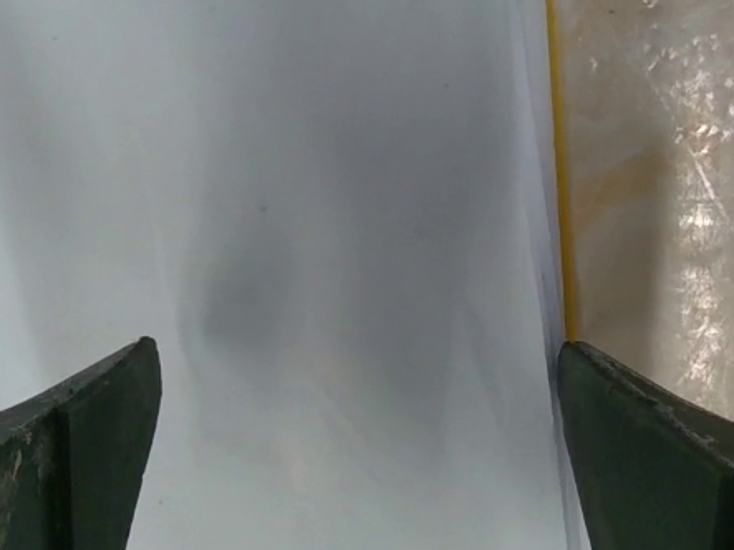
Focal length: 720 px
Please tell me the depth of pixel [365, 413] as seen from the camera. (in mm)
169 mm.
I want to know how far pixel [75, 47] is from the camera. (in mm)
157 mm.
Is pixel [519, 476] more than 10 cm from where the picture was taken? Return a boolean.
True
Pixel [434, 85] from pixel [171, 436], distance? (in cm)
10.7 cm.
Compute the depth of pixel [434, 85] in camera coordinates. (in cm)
14.5 cm.
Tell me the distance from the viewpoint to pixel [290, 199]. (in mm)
157 mm.
